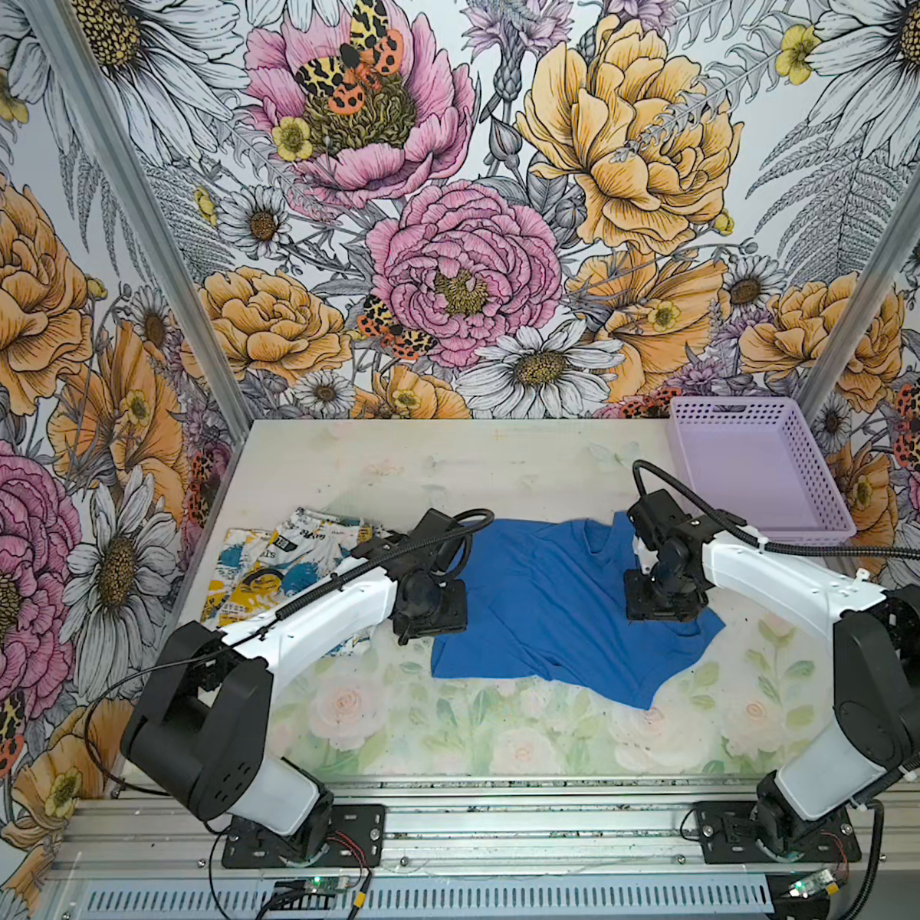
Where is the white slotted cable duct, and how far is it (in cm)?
(83, 898), 71.9 cm
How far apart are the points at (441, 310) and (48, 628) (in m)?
0.754
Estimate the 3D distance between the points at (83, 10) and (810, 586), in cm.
107.9
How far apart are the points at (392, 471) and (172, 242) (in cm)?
53.4
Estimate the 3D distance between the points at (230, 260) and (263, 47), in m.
0.332
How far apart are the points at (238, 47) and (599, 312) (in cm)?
66.8
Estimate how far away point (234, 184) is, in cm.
89.6
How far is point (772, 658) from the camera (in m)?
0.912
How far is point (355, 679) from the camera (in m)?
0.893
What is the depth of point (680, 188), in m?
0.907
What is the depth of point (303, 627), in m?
0.511
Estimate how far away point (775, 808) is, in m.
0.669
